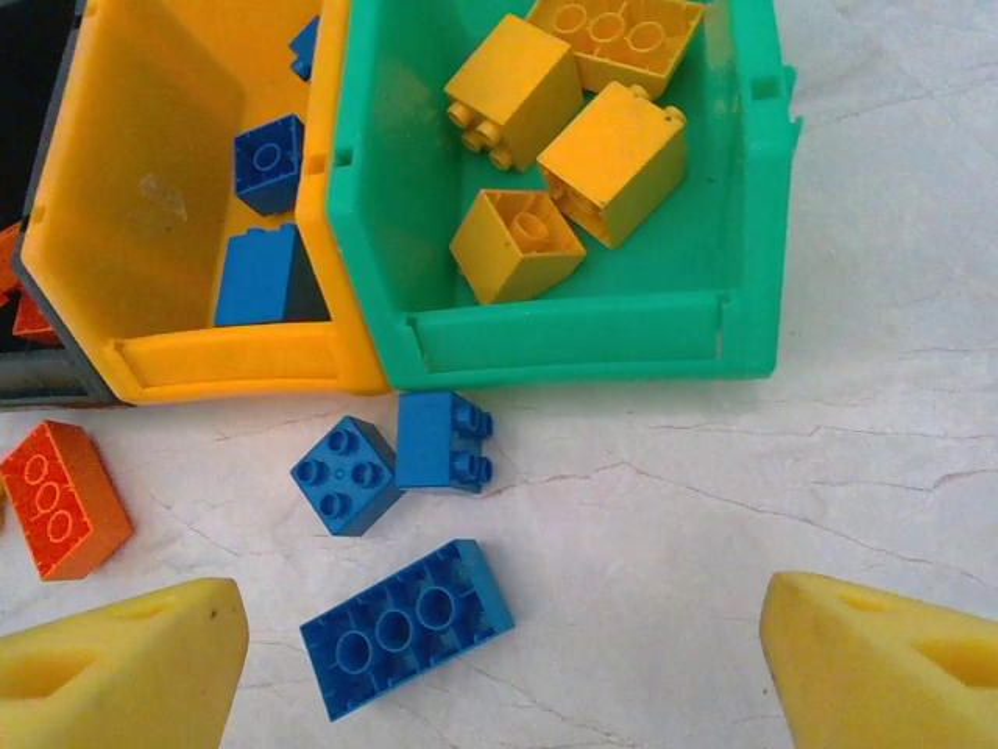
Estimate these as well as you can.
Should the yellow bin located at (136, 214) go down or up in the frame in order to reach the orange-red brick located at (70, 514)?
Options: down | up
down
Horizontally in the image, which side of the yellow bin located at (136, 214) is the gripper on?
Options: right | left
right
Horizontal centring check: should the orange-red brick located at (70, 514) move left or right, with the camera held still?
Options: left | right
right
